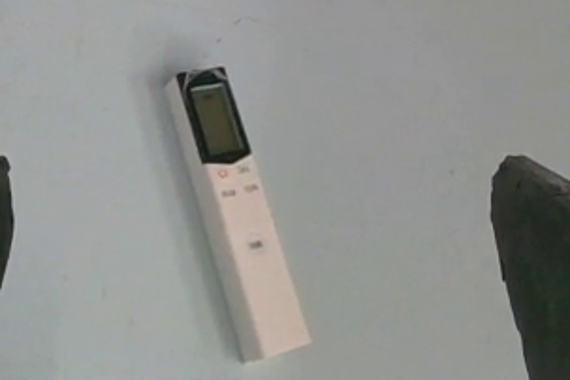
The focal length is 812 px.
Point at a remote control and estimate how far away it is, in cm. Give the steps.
Position in the image: (238, 211)
Opposite edges: (196, 71), (277, 354)
Size in the image = √((277 - 196)² + (354 - 71)²) = 294 px
Physical size ≈ 15.0 cm
Distance = focal length · physical size / size in the image = 812 · 15.0 / 294 = 41.4 cm
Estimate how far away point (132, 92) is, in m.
0.441
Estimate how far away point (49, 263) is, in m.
0.388
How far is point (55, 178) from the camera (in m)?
0.405
